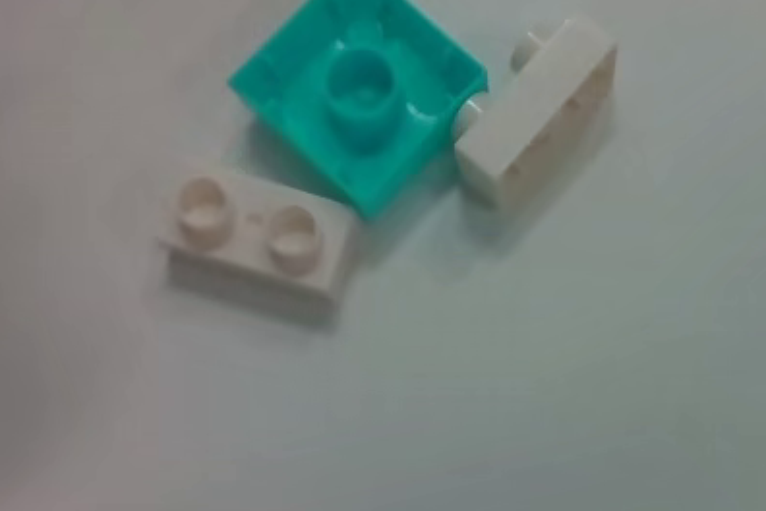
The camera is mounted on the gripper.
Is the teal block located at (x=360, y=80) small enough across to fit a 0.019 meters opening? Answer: No
